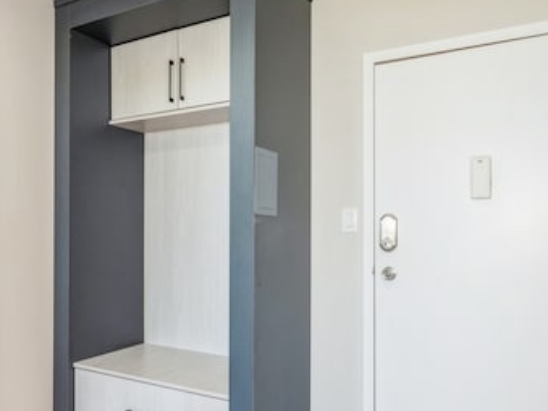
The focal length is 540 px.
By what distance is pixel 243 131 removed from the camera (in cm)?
221

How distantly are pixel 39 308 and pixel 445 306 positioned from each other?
1.96 metres

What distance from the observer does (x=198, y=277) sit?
9.73 ft

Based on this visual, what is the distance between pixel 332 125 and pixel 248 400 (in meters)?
1.36

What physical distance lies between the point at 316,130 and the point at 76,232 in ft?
4.35

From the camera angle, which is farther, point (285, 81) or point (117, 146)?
point (117, 146)

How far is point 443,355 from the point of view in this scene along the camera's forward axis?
2.38 metres

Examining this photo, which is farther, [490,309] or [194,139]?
[194,139]

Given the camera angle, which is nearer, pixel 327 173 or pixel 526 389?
pixel 526 389

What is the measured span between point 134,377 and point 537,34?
2261 mm

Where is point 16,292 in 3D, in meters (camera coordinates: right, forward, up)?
(-1.27, 2.50, -0.43)

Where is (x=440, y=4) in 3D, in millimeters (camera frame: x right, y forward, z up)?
(711, 2506, 867)

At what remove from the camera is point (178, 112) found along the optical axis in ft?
8.67

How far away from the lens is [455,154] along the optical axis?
241cm

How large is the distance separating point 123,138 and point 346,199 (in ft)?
4.32

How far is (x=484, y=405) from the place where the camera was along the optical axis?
2.28 meters

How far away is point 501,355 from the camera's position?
2.27 m

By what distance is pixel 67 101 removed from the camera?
106 inches

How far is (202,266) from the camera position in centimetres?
295

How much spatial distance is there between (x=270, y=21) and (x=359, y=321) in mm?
1407

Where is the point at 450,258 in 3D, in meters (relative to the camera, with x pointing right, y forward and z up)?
(0.75, 2.40, -0.23)
